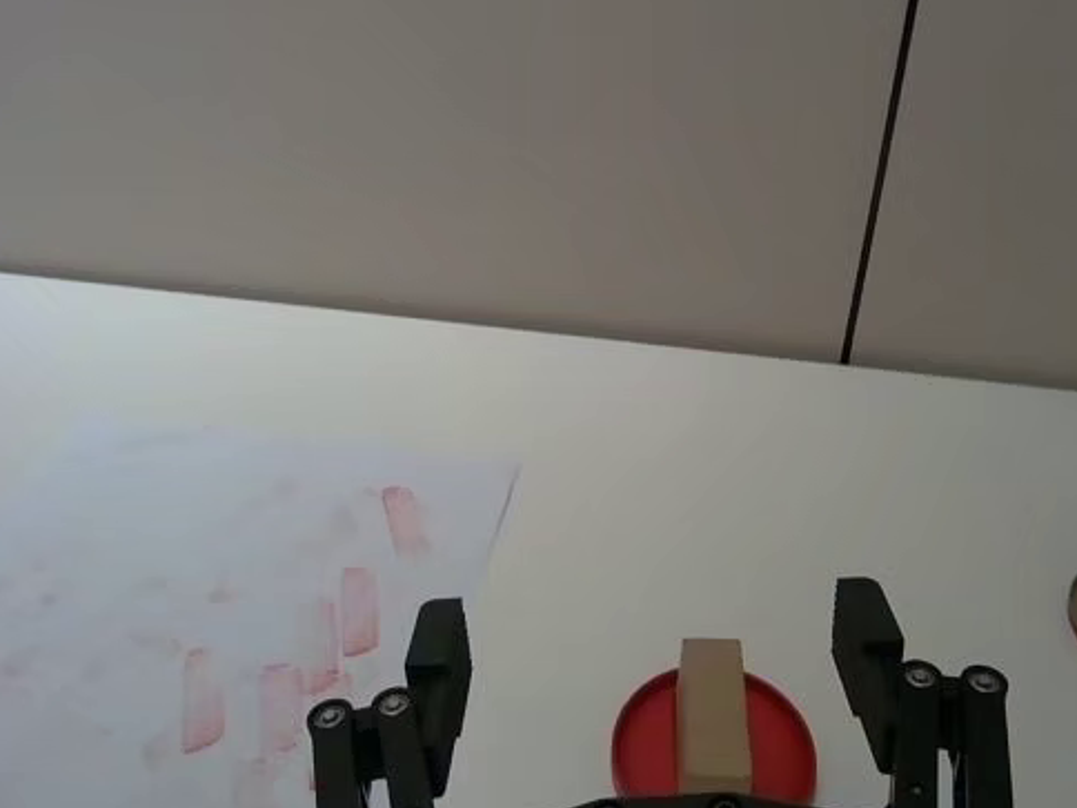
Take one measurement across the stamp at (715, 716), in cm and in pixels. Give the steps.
True size ≈ 1.9 cm
Edges: (679, 716), (746, 716)
Size in the image = 746 - 679 = 67 px
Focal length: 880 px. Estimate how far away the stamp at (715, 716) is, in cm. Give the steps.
Depth = focal length * true size / size in the image = 880 * 1.9 / 67 = 25.0 cm
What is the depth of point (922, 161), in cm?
39.7
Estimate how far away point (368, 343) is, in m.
0.461
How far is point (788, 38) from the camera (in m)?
0.376
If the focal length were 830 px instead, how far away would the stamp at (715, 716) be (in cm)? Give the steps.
Depth = focal length * true size / size in the image = 830 * 1.9 / 67 = 23.5 cm
